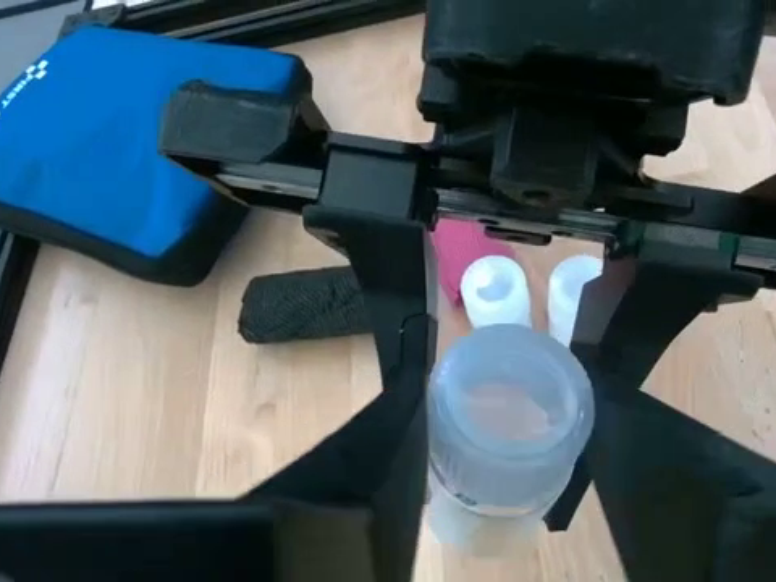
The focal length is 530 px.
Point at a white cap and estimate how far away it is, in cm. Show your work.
Position in the image: (495, 291)
Edges: (461, 292), (527, 290)
Apparent size = √((527 − 461)² + (292 − 290)²) = 66 px
True size ≈ 3.1 cm
Distance from the camera = focal length × true size / apparent size = 530 × 3.1 / 66 = 24.9 cm
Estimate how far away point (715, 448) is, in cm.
7.0
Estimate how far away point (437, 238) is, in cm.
29.9
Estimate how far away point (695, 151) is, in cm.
32.6
